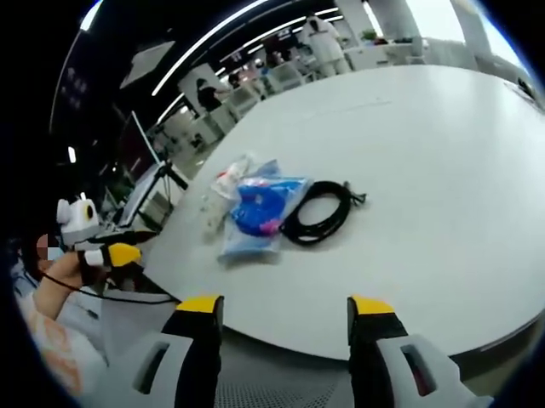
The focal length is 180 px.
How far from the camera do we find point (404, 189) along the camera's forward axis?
213 millimetres

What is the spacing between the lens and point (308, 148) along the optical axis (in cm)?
39.0

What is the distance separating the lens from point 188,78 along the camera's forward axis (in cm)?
327.8

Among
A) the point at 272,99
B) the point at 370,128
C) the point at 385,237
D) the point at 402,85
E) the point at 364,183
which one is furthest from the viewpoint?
the point at 272,99

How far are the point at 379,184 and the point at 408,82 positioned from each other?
577 millimetres

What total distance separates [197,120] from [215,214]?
4.215m

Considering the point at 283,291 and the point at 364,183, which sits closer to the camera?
the point at 283,291

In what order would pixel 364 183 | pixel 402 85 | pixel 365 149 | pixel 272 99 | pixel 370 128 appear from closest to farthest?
1. pixel 364 183
2. pixel 365 149
3. pixel 370 128
4. pixel 402 85
5. pixel 272 99

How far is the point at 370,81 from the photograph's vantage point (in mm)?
531

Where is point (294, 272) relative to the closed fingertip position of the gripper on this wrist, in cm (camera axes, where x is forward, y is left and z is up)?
(9.6, -0.5, -2.3)

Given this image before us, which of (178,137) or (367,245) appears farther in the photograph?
(178,137)

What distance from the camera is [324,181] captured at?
27.4cm

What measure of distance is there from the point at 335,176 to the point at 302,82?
105.71 inches

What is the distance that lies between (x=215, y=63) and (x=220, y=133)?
225.4cm

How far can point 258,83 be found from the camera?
2.521 meters

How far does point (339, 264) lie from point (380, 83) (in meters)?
0.693

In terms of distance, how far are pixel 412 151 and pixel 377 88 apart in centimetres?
40.9

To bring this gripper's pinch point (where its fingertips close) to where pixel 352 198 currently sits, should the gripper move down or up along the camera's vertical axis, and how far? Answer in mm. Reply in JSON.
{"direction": "up", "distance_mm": 74}

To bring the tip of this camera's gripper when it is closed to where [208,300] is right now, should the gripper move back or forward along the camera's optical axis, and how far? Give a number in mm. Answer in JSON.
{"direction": "back", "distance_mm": 41}

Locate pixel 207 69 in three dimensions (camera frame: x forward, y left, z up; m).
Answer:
(3.360, 1.976, 3.799)

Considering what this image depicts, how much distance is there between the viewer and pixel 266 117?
2.356 ft

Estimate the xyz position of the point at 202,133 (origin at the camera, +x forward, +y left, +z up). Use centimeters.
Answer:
(361.4, 184.6, 183.3)

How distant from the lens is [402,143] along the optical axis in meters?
0.264

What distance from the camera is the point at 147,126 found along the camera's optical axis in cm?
350.1

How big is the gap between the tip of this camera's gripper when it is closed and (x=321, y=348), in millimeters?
97

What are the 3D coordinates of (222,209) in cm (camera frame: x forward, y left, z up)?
(32.4, 11.0, 0.4)

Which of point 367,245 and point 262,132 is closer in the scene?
point 367,245
